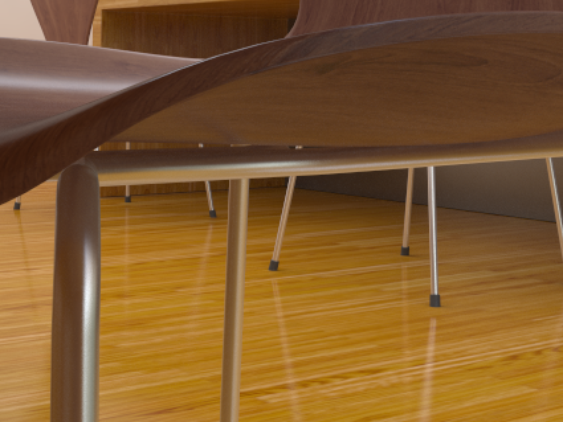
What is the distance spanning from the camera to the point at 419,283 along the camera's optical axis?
7.14 feet

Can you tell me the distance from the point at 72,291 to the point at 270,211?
9.69 feet

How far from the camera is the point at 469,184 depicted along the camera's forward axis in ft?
11.0

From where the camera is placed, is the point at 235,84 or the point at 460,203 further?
the point at 460,203

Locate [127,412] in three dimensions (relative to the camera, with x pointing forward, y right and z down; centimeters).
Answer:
(131, -17, 22)

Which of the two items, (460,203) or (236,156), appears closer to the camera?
(236,156)

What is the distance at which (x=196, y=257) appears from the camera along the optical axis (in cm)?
241

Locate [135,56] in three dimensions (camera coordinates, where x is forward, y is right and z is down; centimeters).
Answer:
(67, -8, -9)

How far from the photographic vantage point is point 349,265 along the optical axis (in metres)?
2.36

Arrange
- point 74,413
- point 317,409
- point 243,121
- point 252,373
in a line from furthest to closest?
point 252,373
point 317,409
point 243,121
point 74,413

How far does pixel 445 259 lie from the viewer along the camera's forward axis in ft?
8.08

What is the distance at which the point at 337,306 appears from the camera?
194 centimetres

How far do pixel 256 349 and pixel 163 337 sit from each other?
0.14 m

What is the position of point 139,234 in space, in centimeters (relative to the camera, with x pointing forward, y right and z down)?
(271, -33, 6)

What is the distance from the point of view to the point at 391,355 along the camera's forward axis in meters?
1.62

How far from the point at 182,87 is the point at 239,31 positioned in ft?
11.5

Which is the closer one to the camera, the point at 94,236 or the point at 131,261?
the point at 94,236

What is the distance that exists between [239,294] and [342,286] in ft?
4.62

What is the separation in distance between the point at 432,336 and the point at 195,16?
2097mm

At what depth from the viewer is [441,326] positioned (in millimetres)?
1818

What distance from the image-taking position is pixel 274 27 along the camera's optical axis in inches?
151

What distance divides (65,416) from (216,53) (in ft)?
11.3

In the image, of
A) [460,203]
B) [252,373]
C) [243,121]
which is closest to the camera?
[243,121]
